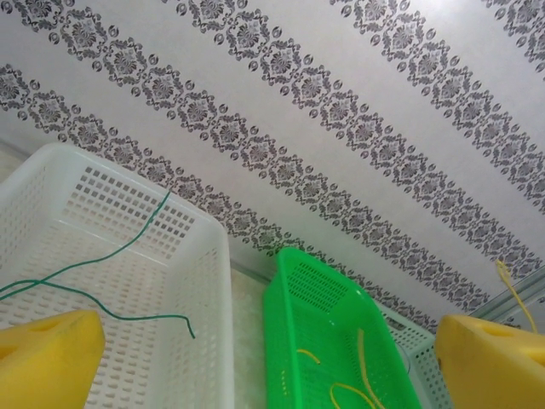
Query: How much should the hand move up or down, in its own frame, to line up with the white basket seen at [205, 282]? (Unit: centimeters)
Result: down 21.4 centimeters
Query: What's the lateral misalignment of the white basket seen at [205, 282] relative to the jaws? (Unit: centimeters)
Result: left 8.4 centimeters
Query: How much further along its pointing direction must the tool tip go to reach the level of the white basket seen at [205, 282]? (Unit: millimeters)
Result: about 287 millimeters
